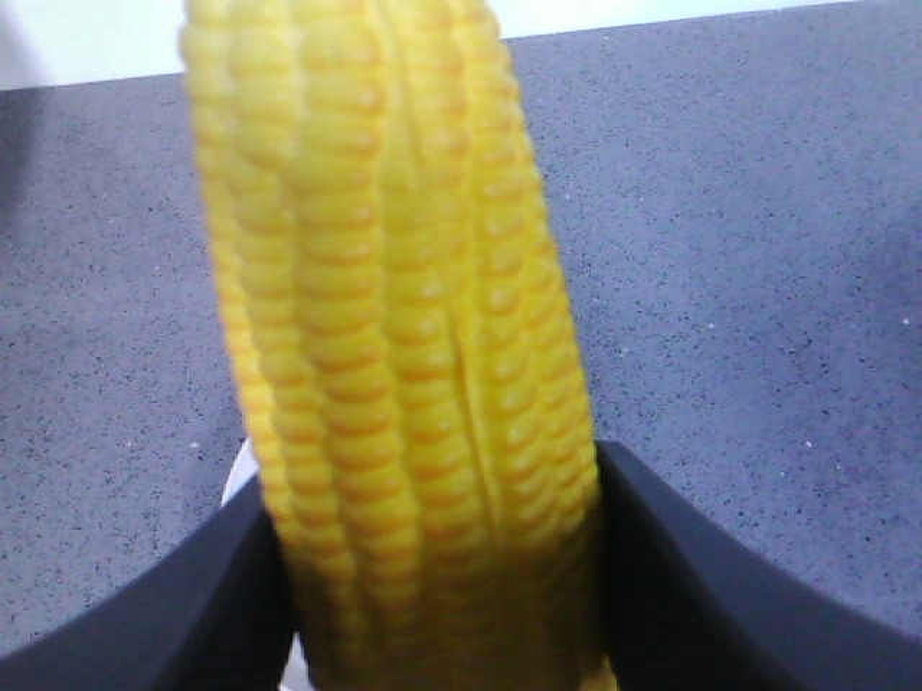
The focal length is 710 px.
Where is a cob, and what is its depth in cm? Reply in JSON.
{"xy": [395, 305], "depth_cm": 8.3}
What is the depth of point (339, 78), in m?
0.078
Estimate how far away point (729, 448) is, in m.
0.387
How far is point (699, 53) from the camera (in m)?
0.515
